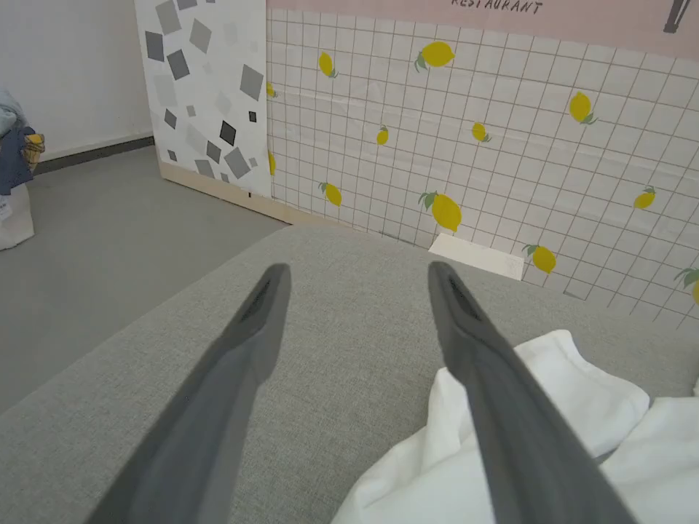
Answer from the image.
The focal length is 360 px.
Compute the depth difference, pixel [112, 145] minus the garment located at [609, 437]. Answer: 134.2 cm
Pixel [346, 175] vs pixel [685, 18]: is the first one farther from the camera? Answer: Yep
is pixel [387, 39] closer than 30 cm to the camera Answer: Nope
Distance of pixel [148, 66] from the lens? Answer: 115.4 cm
Estimate, in the real 3D scene, the distance from the garment located at [609, 437] to pixel [346, 175]. Answer: 88.8 cm
how far away is pixel [649, 192] from the camera in this shot Answer: 71.7 cm
camera to pixel [471, 379] distance pls Answer: 8.7 cm
